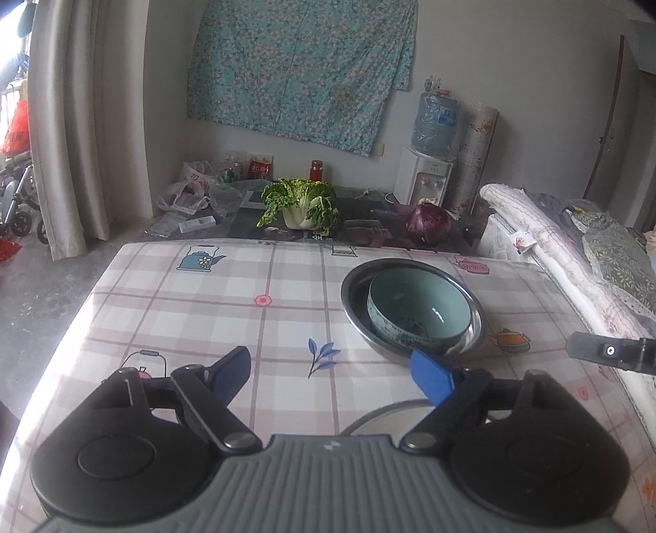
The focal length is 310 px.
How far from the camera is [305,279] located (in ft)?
1.33

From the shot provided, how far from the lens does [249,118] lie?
165.4 centimetres

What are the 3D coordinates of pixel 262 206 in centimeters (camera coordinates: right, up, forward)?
(-15.8, 17.1, 68.3)

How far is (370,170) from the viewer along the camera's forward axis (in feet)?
6.38

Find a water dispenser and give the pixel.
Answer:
(427,180)

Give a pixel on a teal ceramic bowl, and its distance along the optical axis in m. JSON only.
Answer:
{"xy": [418, 312], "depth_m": 0.335}

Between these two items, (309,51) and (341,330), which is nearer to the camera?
(341,330)

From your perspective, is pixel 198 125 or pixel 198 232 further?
pixel 198 125

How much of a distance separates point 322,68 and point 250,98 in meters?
0.47

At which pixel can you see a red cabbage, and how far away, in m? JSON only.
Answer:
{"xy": [429, 221], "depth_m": 0.588}

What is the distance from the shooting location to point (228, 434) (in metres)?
0.06

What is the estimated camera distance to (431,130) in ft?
5.13

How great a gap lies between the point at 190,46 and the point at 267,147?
89.1 centimetres

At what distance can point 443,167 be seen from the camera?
1.70m

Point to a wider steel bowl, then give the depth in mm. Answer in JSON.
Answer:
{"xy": [357, 282], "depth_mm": 335}

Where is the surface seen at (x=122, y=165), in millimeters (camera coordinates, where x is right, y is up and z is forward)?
(-1059, 584, 1211)

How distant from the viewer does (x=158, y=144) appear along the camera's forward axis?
52.18 inches

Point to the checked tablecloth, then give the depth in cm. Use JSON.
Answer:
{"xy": [205, 312], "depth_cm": 33.1}

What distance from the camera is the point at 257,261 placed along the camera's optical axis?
42.2 centimetres

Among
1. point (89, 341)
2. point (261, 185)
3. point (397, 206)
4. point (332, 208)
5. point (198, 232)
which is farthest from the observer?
point (261, 185)

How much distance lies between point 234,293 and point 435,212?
43.4cm

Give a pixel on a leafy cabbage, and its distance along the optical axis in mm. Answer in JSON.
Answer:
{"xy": [304, 202], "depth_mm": 566}

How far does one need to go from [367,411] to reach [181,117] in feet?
6.37
